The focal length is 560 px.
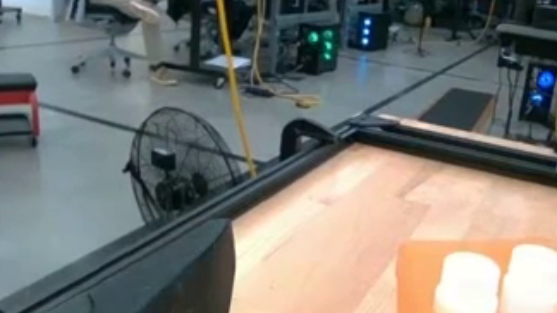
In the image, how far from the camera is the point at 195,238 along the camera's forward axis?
97 millimetres

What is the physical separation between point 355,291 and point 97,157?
2769 mm

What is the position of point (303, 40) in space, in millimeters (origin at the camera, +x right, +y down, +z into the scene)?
(234, -1031, 4934)

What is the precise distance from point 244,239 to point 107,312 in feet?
1.483

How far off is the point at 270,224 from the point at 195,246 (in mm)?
461

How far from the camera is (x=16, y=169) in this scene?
2.841 m

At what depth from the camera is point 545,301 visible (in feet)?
1.116

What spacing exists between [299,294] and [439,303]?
13.0 centimetres

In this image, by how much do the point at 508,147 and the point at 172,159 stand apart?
1.299 meters

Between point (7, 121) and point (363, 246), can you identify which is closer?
point (363, 246)

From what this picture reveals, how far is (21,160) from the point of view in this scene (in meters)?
2.963

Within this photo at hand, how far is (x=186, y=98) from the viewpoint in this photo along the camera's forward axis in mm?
4178

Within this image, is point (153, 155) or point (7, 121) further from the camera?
point (7, 121)

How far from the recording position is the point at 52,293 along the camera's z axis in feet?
1.296

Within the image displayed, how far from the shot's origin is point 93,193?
2.619 m

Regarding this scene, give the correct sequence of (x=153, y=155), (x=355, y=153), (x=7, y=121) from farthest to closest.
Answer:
(x=7, y=121) → (x=153, y=155) → (x=355, y=153)

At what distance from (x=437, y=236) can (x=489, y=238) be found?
0.053 metres

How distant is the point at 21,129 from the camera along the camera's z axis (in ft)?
10.722

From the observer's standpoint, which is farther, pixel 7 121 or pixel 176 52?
pixel 176 52

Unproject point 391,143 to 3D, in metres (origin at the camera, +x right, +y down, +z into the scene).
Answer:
(0.162, -0.018, 0.784)

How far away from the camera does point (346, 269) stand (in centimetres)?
47.6

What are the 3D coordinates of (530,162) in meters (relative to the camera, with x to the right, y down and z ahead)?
(0.347, 0.009, 0.729)

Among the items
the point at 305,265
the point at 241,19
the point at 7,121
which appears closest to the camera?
the point at 305,265
